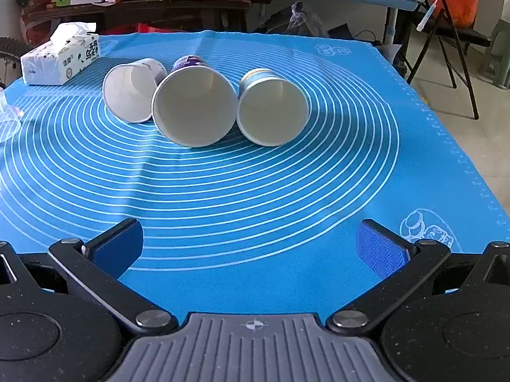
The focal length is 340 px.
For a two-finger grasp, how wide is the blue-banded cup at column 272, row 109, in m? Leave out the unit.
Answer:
0.071
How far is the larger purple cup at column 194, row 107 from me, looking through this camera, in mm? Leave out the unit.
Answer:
302
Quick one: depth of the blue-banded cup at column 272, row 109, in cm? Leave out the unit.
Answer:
31.1
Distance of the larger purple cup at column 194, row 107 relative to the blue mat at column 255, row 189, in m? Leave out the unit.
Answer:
0.095
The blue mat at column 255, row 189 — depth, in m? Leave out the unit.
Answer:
0.273
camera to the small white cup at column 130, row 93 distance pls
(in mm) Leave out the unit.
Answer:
343
